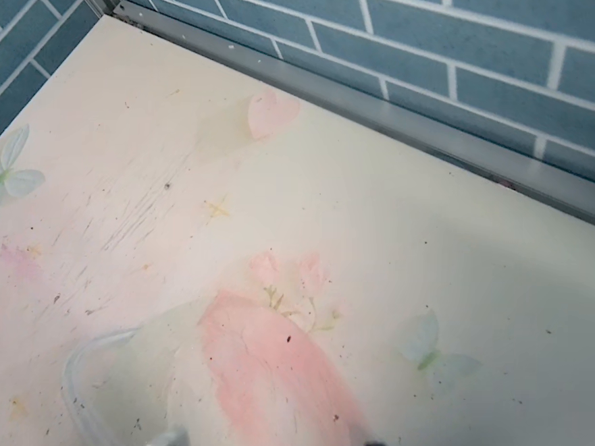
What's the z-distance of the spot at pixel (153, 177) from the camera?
41.5 cm
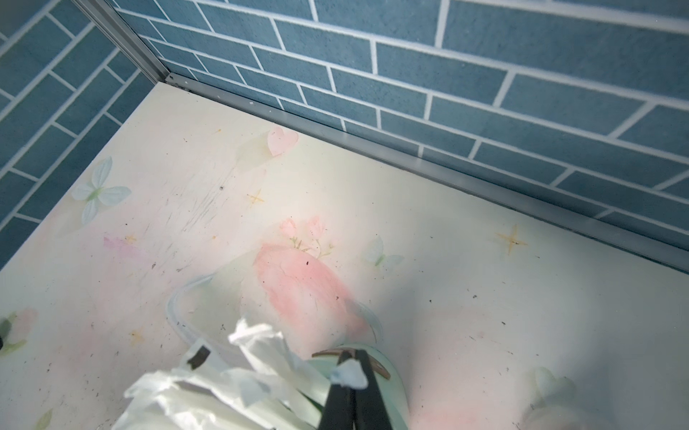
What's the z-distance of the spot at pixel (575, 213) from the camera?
28.5 cm
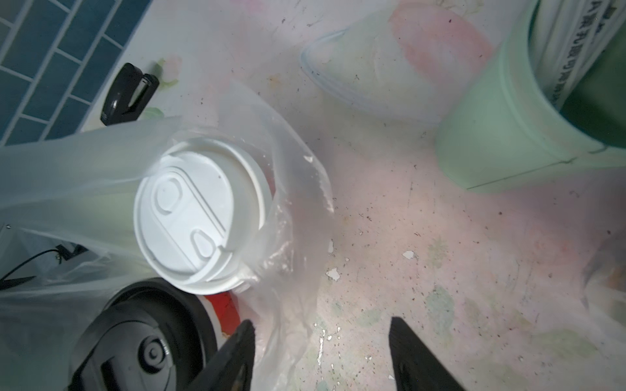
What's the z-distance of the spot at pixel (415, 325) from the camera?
26.1 cm
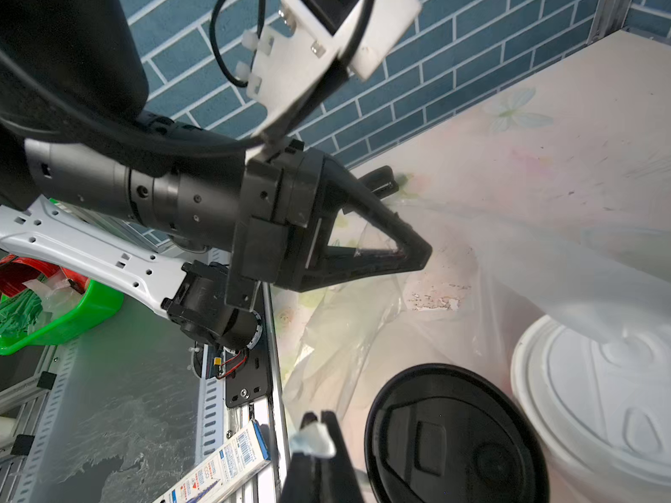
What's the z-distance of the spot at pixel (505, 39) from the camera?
55.5 cm
